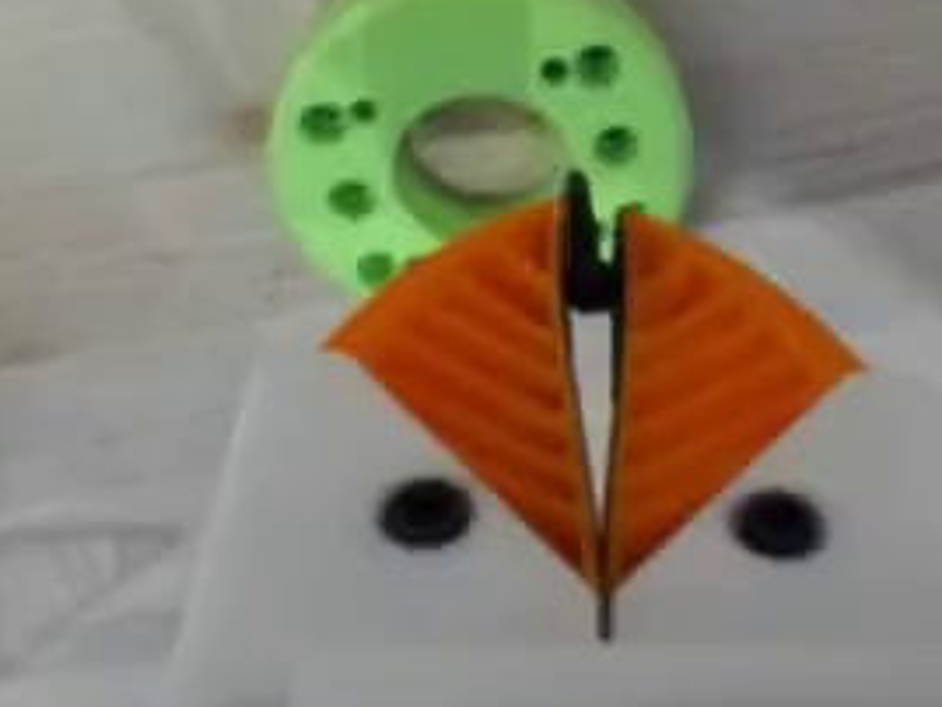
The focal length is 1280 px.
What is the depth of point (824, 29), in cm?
27.7
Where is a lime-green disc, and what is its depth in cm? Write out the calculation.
Position in the image: (471, 22)
Edges: (268, 150), (667, 57)
Apparent span = √((667 - 268)² + (150 - 57)²) = 410 px
Real span ≈ 8.4 cm
Distance = focal length · real span / apparent span = 1280 · 8.4 / 410 = 26.2 cm
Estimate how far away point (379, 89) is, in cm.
25.8
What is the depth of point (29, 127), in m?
0.283
